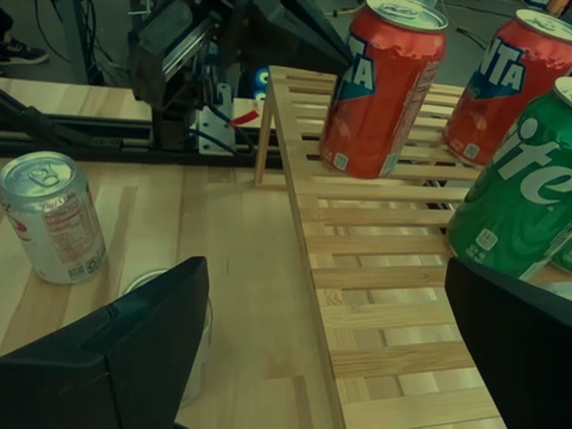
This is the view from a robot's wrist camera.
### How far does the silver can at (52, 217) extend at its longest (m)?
Probably 0.129 m.

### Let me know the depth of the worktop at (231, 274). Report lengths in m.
0.426 m, roughly.

